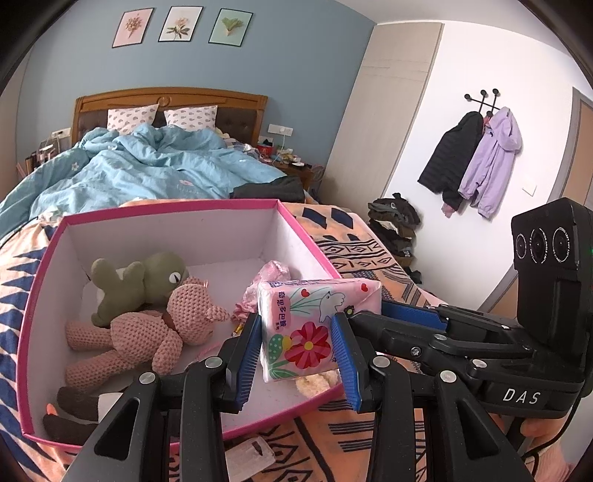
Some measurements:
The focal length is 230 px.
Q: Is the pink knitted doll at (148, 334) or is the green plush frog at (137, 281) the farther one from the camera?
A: the green plush frog
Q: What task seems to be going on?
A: Moving items into or out of a box
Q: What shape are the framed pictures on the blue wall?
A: The framed pictures are rectangular.
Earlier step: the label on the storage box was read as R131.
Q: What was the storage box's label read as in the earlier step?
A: The storage box's label was read as R131.
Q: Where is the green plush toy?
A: In the pink-edged box
